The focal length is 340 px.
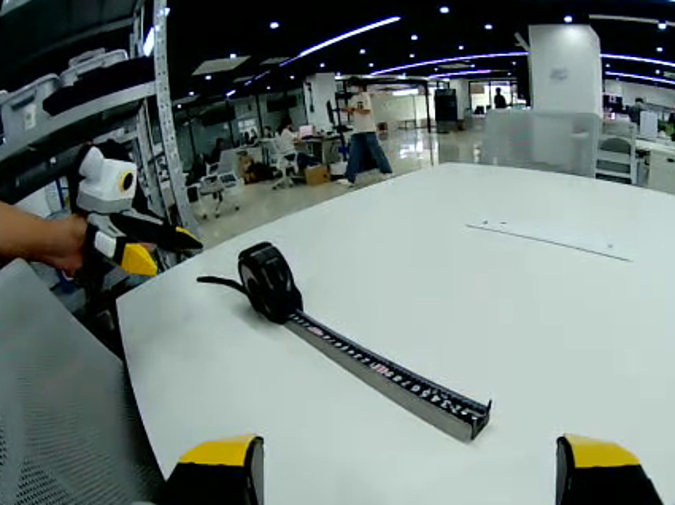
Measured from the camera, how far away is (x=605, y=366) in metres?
0.216

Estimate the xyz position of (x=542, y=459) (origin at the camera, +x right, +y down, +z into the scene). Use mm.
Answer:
(132, 139, 164)

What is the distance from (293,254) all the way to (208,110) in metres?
6.218

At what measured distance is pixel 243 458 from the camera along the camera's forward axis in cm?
11.7

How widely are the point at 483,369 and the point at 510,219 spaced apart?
1.346 ft

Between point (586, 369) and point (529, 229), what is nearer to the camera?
point (586, 369)

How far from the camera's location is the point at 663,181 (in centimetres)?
191.2

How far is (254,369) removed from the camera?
0.325 m

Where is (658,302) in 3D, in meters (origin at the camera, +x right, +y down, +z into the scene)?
(0.377, 0.051, 0.264)

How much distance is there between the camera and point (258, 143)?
5.457m

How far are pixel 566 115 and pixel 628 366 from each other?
105.2 centimetres

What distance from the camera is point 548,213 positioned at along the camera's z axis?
22.80 inches

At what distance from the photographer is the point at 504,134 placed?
109.9 cm

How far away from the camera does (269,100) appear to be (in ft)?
19.476

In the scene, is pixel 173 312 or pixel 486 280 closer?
pixel 486 280

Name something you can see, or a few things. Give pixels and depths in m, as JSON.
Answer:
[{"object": "case", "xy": [267, 280], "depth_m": 0.380}]

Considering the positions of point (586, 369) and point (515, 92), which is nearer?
point (586, 369)

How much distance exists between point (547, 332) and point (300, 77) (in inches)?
260.35
